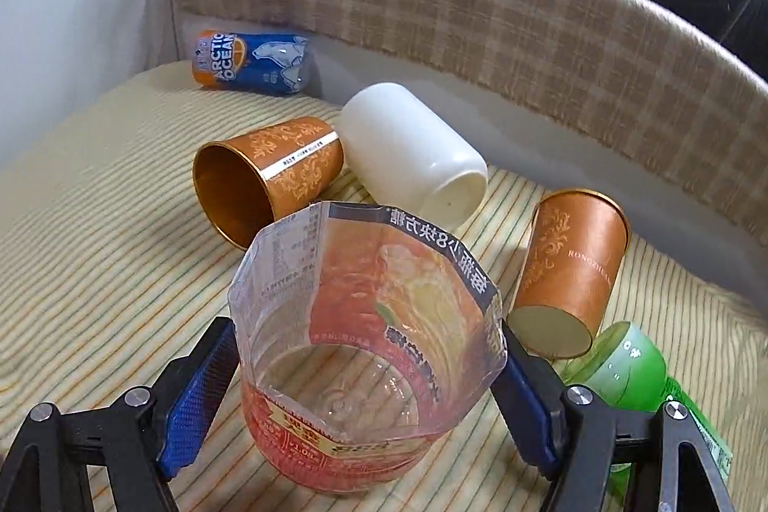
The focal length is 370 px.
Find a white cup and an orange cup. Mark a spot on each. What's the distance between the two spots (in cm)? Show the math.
White cup: pixel (414, 163), depth ≈ 20.8 cm
Orange cup: pixel (268, 172), depth ≈ 19.0 cm
Gap across the image ≈ 8.0 cm
Depth gap = 20.8 - 19.0 = 1.8 cm
Total distance = sqrt(gap across the image^2 + depth gap^2) = sqrt(8.0^2 + 1.8^2) = 8.2 cm
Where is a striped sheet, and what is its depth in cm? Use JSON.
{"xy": [84, 269], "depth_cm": 19.9}
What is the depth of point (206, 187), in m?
0.227
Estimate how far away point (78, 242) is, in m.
0.211
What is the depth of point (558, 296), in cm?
16.3
